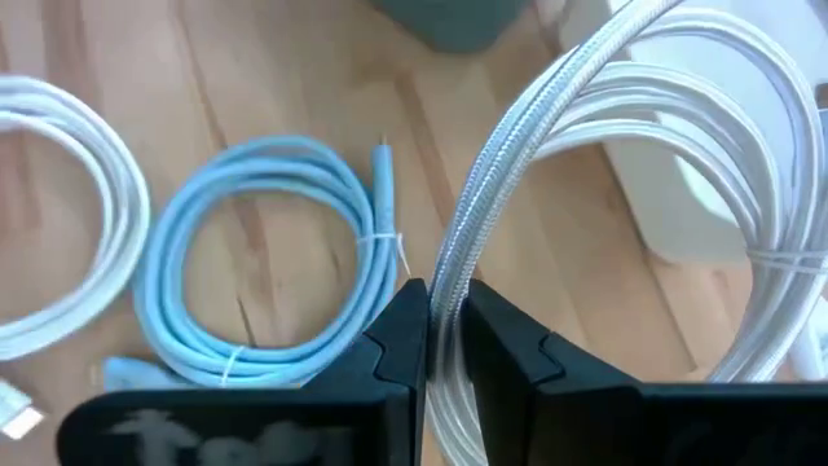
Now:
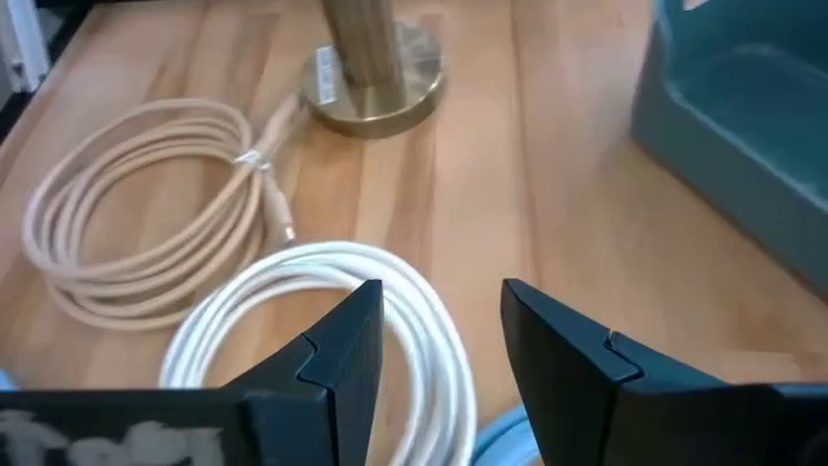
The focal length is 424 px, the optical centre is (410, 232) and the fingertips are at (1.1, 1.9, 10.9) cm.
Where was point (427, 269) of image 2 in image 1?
[99, 103]
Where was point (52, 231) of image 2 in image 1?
out of view
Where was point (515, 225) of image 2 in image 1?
[172, 43]
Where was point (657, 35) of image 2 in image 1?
out of view
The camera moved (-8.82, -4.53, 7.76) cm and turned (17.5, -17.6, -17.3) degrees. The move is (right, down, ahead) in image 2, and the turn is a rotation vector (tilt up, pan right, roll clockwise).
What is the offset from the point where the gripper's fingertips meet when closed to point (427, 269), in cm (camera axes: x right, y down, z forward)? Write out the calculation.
In image 1: (99, 103)
Lens distortion: small
With the camera's turn undone = (99, 103) rotated by (-17.5, 17.6, 17.3) degrees = (301, 191)
Shift in x = 301 − 427 = -126 px
Pixels from centre = 301 − 410 = -109 px
Depth = (focal length × move right − pixels from centre × move ahead) / shift = (424 × (-8.82) − (-109) × 7.76) / (-126) = (-3739.68 − (-845.84)) / (-126) = -2893.84 / (-126) = 23.0 cm
Right of the camera = (x − centre x) × depth / focal length = (427 − 410) × 23.0 / 424 = 0.9 cm
Down from the camera = (y − centre y) × depth / focal length = (269 − 232) × 23.0 / 424 = 2.0 cm
Offset = (right, down, depth) − fingertips = (0.9, 2.0, 23.0) − (1.1, 1.9, 10.9) = (-0.2, 0.1, 12.1) cm
Between the fingers? no
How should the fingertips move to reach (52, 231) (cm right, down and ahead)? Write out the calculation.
In image 1: out of view, so can't triangulate
Depth by eye ≈ 25.2 cm
Right of the camera ≈ -21.6 cm
Down from the camera ≈ -0.1 cm
Offset = (right, down, depth) − fingertips = (-21.6, -0.1, 25.2) − (1.1, 1.9, 10.9) = (-22.7, -2.0, 14.3) cm
Between the fingers? no
